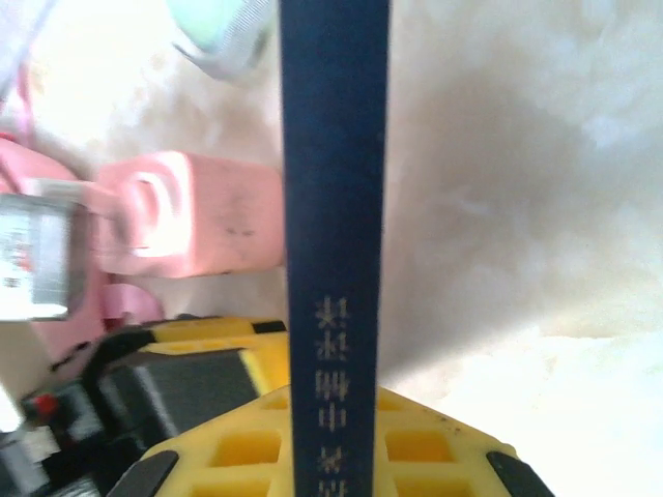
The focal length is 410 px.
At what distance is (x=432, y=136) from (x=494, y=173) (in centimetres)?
3.1

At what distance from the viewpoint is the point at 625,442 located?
0.137 meters

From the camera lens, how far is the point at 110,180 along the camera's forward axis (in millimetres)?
181

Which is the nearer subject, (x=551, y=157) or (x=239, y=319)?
(x=551, y=157)

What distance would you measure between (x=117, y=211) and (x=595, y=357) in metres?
0.189

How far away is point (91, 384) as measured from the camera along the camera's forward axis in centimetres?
13.7

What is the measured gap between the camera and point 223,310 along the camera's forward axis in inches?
9.78

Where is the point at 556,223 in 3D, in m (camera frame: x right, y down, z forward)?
(0.081, -0.011, 0.146)

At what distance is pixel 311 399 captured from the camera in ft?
0.165

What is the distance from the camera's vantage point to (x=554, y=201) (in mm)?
146

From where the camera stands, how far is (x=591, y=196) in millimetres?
140

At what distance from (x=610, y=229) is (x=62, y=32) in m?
0.430

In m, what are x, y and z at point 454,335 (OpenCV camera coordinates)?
(0.051, 0.035, 0.169)

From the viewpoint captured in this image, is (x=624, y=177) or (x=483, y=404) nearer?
(x=624, y=177)

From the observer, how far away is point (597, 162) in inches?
5.45

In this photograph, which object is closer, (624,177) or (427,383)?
(624,177)

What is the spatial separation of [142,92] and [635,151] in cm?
29.1

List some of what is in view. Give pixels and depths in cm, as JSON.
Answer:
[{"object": "pink block", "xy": [192, 212], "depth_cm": 16.2}]
